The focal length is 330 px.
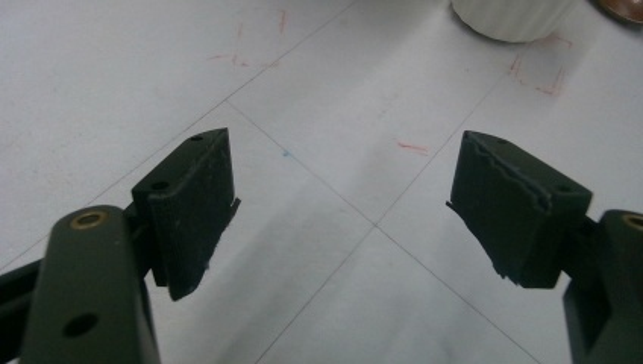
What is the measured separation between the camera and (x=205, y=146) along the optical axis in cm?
9.0

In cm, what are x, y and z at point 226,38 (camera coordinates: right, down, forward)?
(-5.1, -7.7, 17.6)

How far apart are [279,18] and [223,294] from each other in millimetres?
147

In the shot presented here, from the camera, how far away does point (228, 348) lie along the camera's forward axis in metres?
0.114

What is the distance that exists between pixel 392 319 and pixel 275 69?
12.8 cm

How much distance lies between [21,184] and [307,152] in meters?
0.121

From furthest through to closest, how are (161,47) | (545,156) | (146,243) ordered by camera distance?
(161,47) → (545,156) → (146,243)

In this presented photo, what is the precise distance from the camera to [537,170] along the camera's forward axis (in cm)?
7.7

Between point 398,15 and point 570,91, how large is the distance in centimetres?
10.0

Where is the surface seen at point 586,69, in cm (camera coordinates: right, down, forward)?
(14.1, -6.1, 17.5)

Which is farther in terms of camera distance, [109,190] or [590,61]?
[590,61]

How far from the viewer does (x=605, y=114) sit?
6.39 inches

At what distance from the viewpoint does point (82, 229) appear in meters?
0.067

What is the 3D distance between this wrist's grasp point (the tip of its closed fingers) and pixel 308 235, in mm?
37

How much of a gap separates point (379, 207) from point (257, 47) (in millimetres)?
107

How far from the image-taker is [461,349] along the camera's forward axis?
0.380 ft

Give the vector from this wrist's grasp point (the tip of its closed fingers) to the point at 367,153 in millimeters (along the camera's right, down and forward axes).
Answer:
(16, -8, 42)

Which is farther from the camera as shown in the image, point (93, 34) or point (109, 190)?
point (93, 34)

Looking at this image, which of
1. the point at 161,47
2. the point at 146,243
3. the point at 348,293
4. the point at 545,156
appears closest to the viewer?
the point at 146,243

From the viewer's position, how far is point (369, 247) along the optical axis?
0.430ft

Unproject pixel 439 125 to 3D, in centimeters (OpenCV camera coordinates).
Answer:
(5.6, -2.7, 15.8)

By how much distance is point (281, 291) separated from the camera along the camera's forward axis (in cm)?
12.2

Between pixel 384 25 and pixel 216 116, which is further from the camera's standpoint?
pixel 384 25

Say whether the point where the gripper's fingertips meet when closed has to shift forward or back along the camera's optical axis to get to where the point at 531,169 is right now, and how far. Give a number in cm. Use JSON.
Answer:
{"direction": "back", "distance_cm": 3.0}

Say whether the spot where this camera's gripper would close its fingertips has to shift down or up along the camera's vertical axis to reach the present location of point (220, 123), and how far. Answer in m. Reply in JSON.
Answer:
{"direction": "up", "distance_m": 0.023}

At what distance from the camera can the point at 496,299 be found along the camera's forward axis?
124 millimetres

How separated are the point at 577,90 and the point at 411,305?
0.470ft
